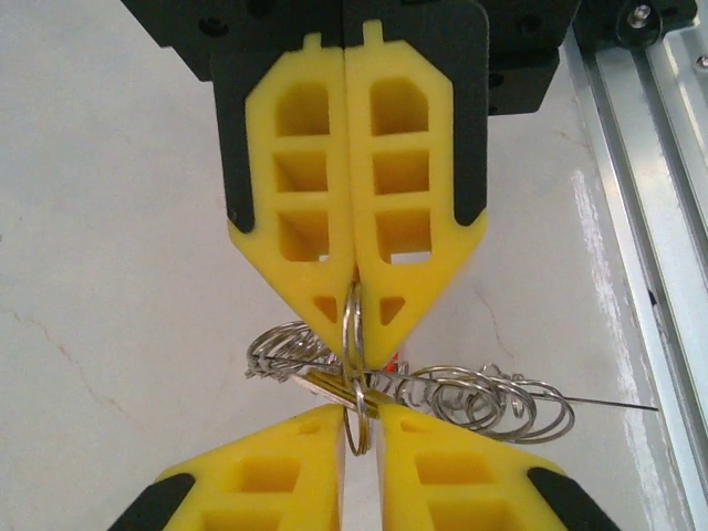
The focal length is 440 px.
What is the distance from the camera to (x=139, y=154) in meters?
0.36

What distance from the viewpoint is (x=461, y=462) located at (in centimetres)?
7.1

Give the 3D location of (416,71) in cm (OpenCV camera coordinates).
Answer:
(1.1, -3.5, 7.8)

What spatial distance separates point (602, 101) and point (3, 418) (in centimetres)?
48.6

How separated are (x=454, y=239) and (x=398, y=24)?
40 mm

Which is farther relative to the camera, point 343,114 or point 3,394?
point 3,394

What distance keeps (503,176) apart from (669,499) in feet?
0.66

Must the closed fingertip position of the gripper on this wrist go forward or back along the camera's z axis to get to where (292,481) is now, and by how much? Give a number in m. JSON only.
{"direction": "back", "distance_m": 0.024}

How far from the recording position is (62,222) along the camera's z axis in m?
0.36

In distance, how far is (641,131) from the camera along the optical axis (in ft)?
0.89

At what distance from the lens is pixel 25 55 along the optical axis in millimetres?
432

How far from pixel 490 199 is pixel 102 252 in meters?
0.30

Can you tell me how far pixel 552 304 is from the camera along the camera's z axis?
25.8 cm

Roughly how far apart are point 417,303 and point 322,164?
3.4cm

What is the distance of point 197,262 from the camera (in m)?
0.32

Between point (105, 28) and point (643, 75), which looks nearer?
point (643, 75)

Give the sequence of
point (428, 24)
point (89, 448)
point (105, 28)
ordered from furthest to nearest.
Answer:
point (105, 28) → point (89, 448) → point (428, 24)

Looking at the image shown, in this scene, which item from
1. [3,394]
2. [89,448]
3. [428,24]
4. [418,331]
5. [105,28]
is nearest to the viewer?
[428,24]

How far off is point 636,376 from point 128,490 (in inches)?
12.73

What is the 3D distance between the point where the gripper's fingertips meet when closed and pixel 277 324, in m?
0.21

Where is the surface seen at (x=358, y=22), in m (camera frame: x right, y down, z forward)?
(0.001, -0.044, 0.078)

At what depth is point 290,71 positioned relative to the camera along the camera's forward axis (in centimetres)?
8.2

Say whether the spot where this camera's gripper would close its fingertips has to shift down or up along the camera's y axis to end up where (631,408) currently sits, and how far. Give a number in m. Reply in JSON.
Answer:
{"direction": "down", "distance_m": 0.044}

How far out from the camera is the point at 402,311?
3.44 inches

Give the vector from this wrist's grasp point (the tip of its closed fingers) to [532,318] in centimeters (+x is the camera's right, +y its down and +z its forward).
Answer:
(10.5, -0.3, 16.5)

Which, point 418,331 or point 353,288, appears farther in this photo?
point 418,331

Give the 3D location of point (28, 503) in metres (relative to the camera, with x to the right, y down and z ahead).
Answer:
(-0.228, 0.167, 0.302)
